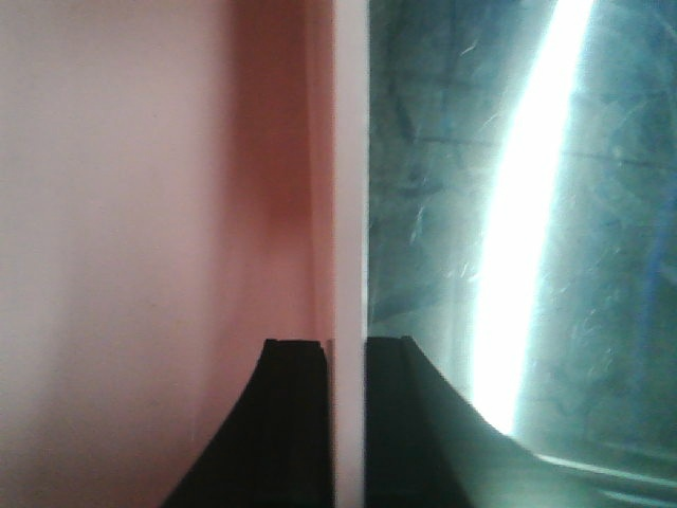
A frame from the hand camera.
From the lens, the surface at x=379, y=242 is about 23.3 centimeters away.
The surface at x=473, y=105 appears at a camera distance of 23.8 centimeters.
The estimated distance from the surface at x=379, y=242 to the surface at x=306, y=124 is 6.9 centimeters.
